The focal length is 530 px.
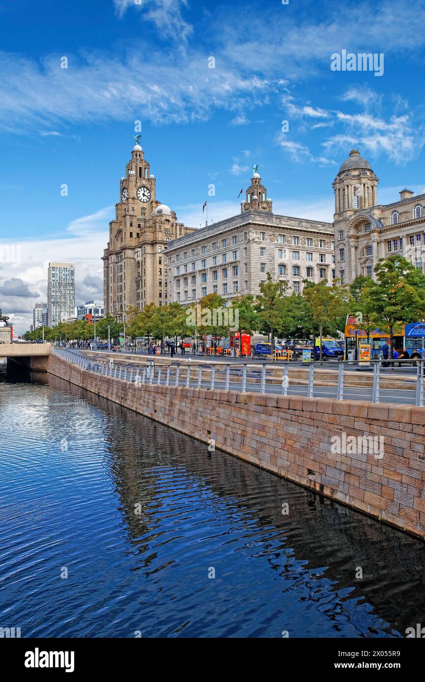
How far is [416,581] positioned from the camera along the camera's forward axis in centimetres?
948

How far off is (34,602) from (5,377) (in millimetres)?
71501

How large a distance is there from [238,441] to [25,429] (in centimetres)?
1382

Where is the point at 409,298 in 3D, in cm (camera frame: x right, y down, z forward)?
(1351, -296, 3666)

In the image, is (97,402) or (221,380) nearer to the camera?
(221,380)

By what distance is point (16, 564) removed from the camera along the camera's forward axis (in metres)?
10.5

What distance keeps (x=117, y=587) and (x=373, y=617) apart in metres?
4.39

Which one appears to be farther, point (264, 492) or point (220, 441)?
point (220, 441)

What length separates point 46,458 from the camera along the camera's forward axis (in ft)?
67.0

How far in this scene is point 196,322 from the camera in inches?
2977

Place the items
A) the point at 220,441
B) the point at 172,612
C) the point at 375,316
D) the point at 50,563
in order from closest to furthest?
the point at 172,612 < the point at 50,563 < the point at 220,441 < the point at 375,316

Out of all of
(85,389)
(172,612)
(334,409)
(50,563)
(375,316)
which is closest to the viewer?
(172,612)

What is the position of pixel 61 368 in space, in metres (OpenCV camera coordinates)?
(-18.25, 3.36, 64.50)

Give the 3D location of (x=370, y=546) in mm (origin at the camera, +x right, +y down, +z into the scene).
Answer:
(3212, 4198, 10859)

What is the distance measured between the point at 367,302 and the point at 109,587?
35048 millimetres

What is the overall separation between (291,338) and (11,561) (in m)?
66.1

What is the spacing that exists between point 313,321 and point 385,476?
1737 inches

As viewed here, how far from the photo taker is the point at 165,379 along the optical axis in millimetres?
30469

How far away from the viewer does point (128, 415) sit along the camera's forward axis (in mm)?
32062

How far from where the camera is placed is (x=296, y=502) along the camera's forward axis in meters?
13.9

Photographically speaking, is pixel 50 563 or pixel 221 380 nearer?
pixel 50 563

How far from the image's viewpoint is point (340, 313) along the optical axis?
5675 cm

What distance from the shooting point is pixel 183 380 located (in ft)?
93.5
